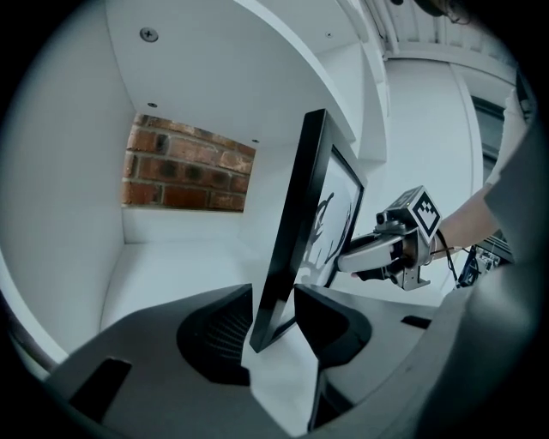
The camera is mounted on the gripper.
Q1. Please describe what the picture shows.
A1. A wide-angle view shows a gripper holding a black-framed picture inside a white shelving unit, with a second gripper-like device bearing a black-and-white marker on the right.

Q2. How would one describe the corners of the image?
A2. Dark, with rounded vignetting

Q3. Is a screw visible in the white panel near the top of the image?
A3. Yes, it is.

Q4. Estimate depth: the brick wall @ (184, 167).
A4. Approximately 271 mm.

